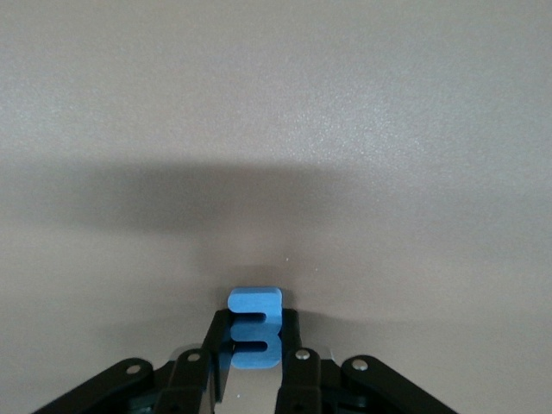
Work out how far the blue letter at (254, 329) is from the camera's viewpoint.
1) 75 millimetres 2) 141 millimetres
2
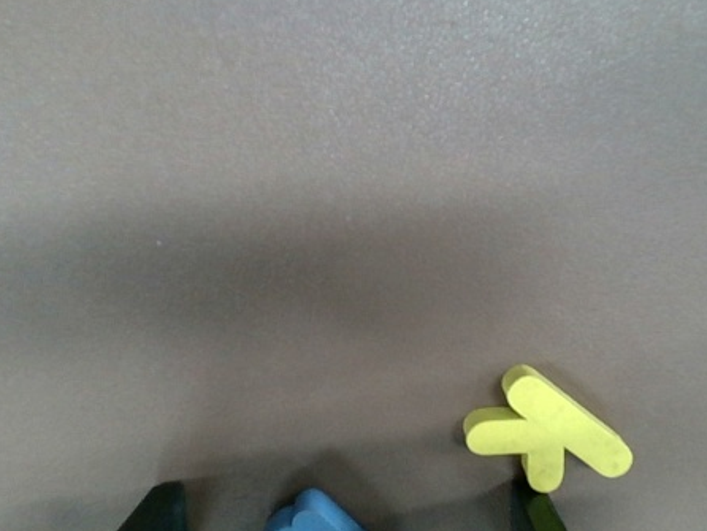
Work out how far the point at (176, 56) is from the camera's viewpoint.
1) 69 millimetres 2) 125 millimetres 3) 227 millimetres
2
